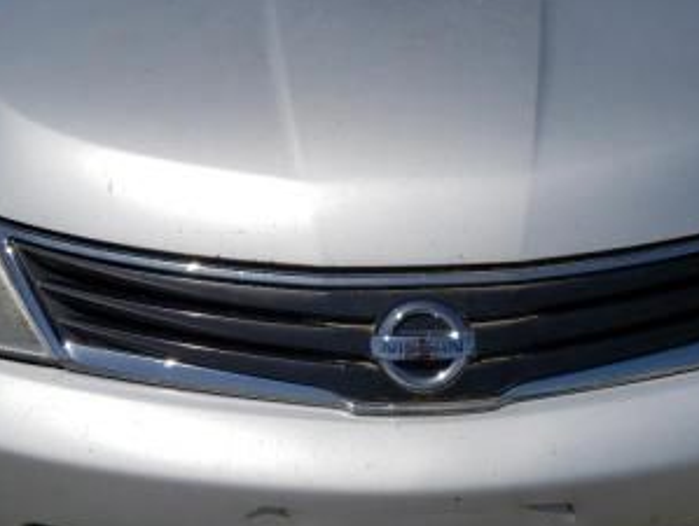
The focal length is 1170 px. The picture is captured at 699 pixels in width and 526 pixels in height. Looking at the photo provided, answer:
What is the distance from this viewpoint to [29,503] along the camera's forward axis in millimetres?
1415

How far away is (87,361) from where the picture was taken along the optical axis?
1.42 metres

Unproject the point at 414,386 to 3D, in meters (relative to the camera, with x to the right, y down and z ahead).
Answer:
(0.07, 0.14, 1.34)

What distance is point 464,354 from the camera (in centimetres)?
133

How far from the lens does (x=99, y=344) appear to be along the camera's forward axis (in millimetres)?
1436

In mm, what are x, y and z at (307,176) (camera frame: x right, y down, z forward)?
(-50, -104, 1401)

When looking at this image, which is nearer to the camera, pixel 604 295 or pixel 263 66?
pixel 604 295

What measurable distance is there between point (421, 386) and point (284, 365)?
0.53 ft

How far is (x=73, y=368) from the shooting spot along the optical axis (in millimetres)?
1425

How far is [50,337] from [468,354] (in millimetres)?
506

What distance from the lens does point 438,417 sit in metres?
1.34

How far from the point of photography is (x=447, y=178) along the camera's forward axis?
138 centimetres

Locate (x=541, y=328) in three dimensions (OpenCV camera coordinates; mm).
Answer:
(221, 75, 1346)

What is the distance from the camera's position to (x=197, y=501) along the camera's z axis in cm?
134

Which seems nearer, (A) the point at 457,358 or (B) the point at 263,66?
(A) the point at 457,358

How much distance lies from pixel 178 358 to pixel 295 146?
29 centimetres

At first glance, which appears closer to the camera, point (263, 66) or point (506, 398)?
point (506, 398)

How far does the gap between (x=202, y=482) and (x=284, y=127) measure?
0.45 metres

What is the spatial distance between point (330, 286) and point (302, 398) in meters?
0.13

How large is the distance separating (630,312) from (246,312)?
448 millimetres

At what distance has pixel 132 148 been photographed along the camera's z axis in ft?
4.87
